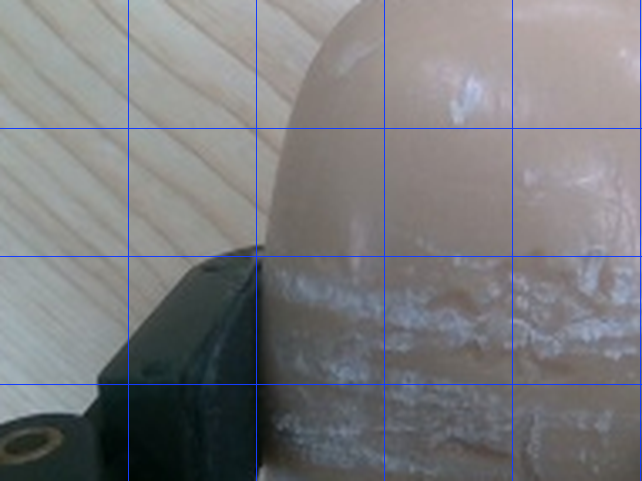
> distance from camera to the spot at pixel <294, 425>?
Roughly 8.4 centimetres from the viewpoint.
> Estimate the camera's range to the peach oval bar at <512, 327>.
I'd say 7.3 centimetres.
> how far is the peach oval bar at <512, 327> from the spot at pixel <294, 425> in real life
Around 2.8 centimetres, point to point.
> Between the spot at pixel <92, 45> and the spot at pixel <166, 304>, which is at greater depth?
The spot at pixel <92, 45>.
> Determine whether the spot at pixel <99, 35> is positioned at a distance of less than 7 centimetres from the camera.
no
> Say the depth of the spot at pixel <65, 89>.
Somewhere near 15.1 centimetres.
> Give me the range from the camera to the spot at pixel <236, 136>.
About 14.8 centimetres from the camera.
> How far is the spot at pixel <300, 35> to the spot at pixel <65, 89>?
4.6 centimetres
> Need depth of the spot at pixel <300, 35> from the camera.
Around 14.5 centimetres.
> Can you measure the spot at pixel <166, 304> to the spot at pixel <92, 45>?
~8.3 centimetres
